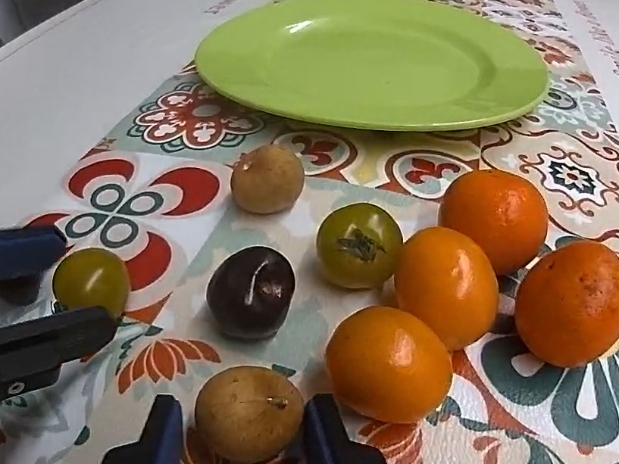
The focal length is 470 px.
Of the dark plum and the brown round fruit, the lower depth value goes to the brown round fruit.
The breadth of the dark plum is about 26 millimeters.
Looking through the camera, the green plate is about 266 millimeters away.
